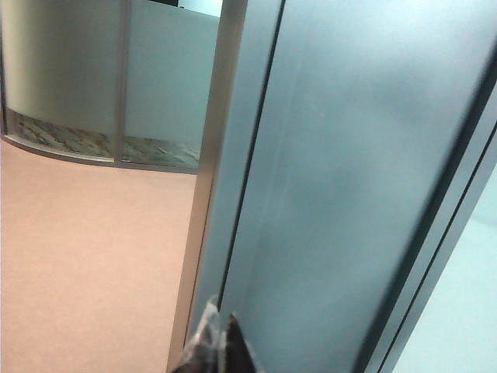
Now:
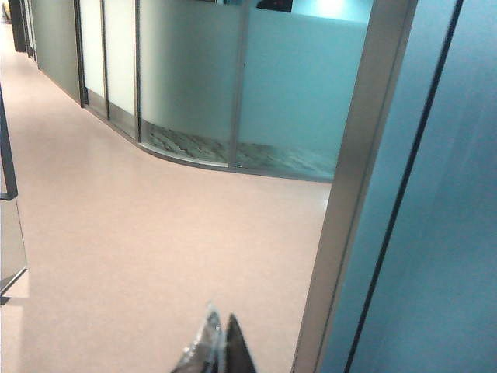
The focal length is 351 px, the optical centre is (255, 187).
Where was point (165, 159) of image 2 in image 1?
[38, 154]
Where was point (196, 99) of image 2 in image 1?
[73, 88]
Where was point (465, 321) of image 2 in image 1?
[288, 330]
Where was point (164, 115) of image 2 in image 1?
[36, 106]
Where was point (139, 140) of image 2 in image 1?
[5, 131]
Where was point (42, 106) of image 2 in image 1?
out of view
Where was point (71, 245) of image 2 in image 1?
out of view
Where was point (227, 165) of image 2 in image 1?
[112, 160]
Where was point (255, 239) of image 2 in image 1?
[145, 239]
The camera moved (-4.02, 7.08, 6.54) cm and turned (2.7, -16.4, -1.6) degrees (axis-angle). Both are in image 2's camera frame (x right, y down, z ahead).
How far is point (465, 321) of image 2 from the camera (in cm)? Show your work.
Match in image 1: (288, 330)
Lens distortion: small
Without the rotation = (288, 330) rotated by (-2.7, 16.4, 1.6) degrees = (392, 363)
Disparity in x = 392 − 465 = -73 px
Pixels from centre = 392 − 255 = 137 px
Depth = (focal length × move right − pixels from centre × move ahead) / disparity = (351 × (-4.02) − 137 × 6.54) / (-73) = (-1411.02 − 895.98) / (-73) = -2307 / (-73) = 31.6 cm
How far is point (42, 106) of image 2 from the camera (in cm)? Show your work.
Match in image 1: out of view, so can't triangulate
Depth ≈ 322.7 cm
